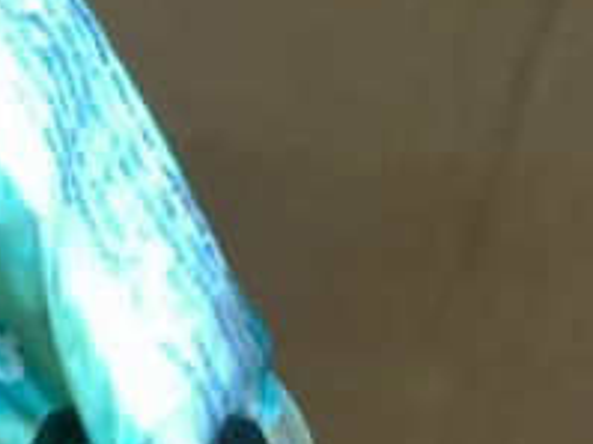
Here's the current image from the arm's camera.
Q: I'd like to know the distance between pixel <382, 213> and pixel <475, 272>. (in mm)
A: 40 mm
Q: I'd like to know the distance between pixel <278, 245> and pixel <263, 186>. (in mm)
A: 27 mm
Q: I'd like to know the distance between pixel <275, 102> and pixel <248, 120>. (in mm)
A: 11 mm
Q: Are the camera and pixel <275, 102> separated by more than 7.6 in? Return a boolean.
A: true
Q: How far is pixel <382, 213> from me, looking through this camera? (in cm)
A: 31.7 cm
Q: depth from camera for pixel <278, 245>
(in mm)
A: 330 mm
